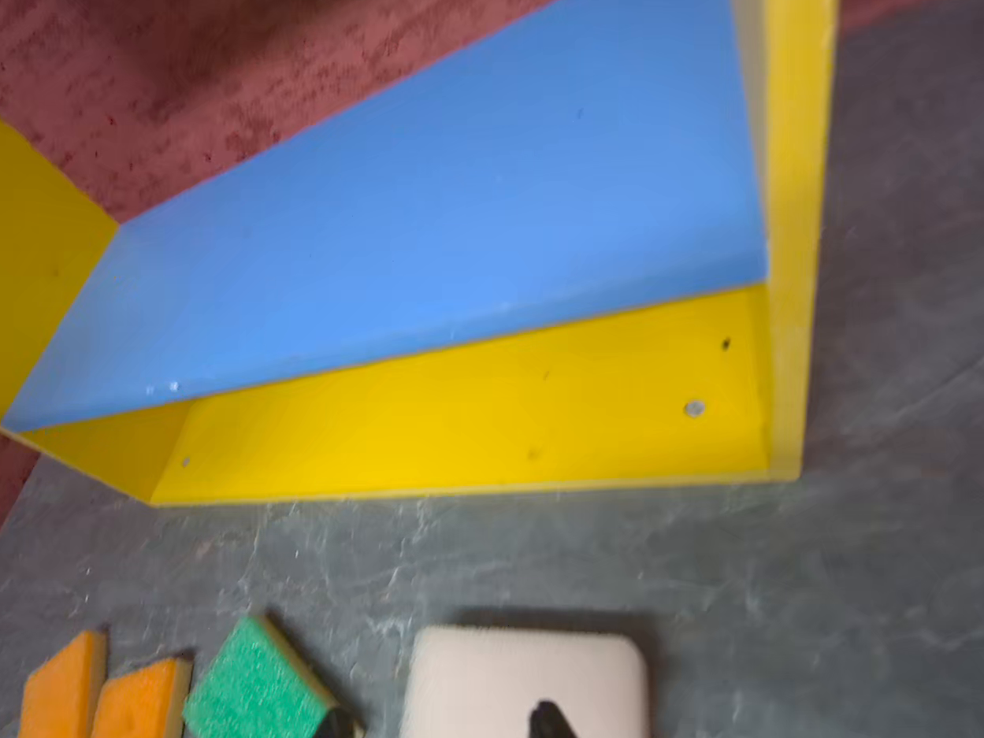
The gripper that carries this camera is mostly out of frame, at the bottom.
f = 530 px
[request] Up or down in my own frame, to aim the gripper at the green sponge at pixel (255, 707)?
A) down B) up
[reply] A) down
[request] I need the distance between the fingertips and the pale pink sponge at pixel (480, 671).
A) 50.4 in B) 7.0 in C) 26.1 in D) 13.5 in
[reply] B) 7.0 in
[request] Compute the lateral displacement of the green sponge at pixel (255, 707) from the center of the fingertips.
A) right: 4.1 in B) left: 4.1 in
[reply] B) left: 4.1 in
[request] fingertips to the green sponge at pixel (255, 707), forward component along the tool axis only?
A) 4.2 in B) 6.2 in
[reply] B) 6.2 in
